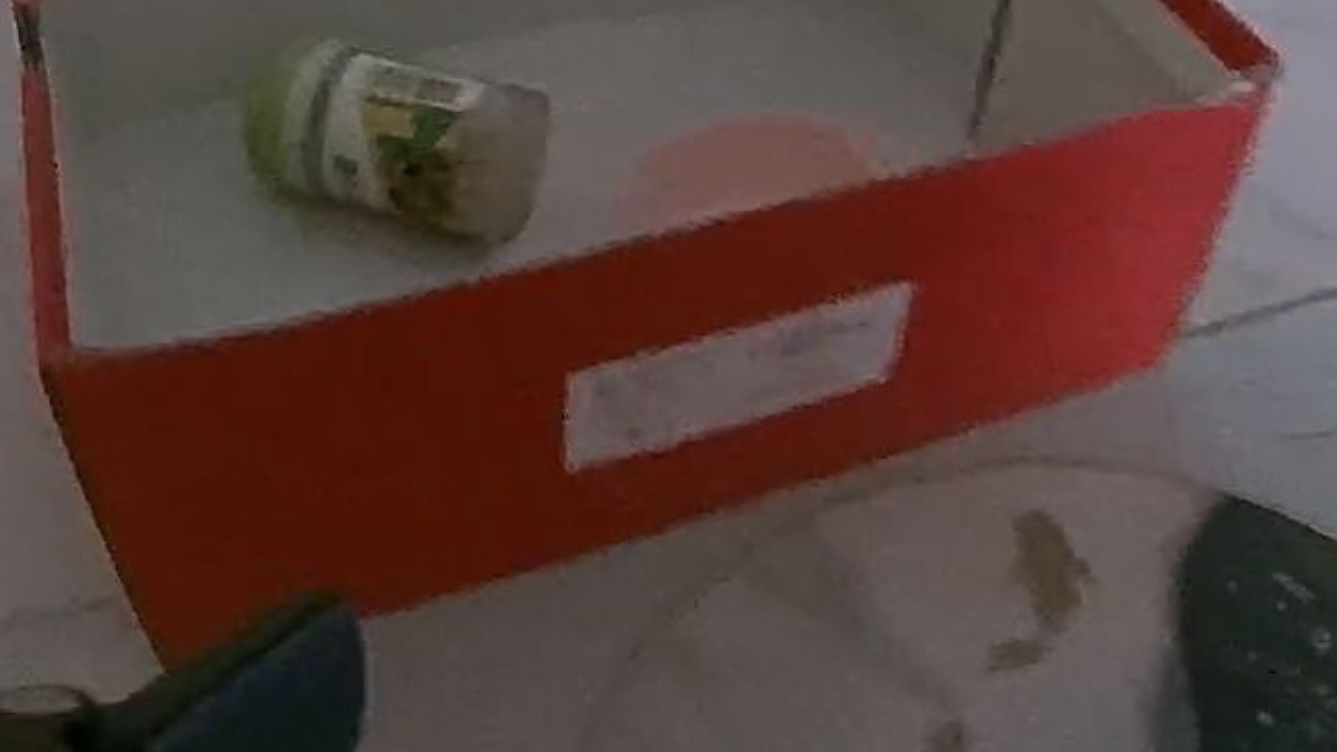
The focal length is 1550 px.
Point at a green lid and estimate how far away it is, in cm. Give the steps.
Position in the image: (267, 120)
Edges: (272, 58), (272, 189)
Apparent size = 189 - 58 = 131 px
Actual size ~ 3.6 cm
Distance from the camera = focal length * actual size / apparent size = 1550 * 3.6 / 131 = 42.6 cm
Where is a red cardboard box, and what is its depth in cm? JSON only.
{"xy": [672, 387], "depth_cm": 31.7}
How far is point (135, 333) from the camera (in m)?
0.38
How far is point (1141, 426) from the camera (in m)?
0.40
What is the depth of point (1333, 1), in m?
0.57
